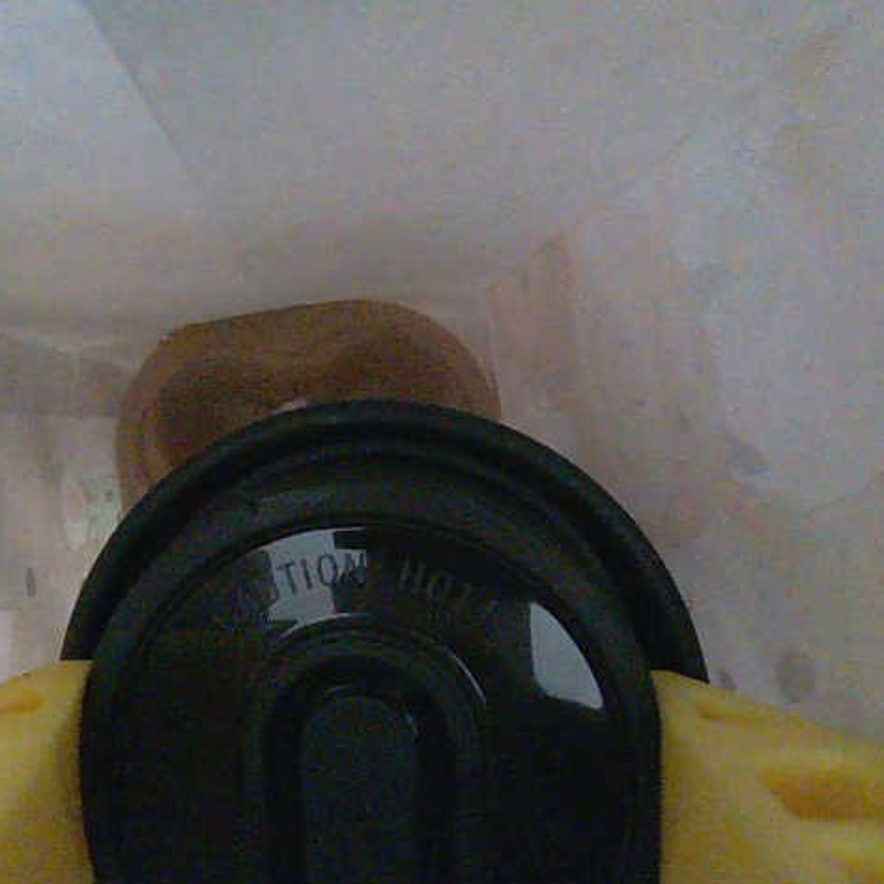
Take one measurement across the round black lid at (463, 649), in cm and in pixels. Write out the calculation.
True size ≈ 7.9 cm
Endpoints: (64, 649), (698, 649)
Size in the image = 698 - 64 = 634 px
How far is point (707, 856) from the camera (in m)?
0.075
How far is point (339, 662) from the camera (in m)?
0.074
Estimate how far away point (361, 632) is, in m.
0.075
